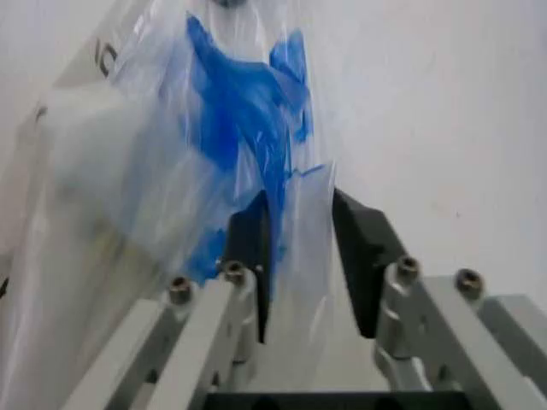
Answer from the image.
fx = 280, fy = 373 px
the spot at pixel (493,121) range from camera - 22cm.
distance from camera to the spot at pixel (491,205) - 22cm.
depth at the spot at pixel (520,84) - 21cm.
Euclidean distance the spot at pixel (493,121) to the spot at pixel (157,38) - 27cm.
viewer distance to the spot at pixel (157,38) - 21cm.
straight-line distance the spot at pixel (483,121) to the spot at pixel (357,123) - 10cm.
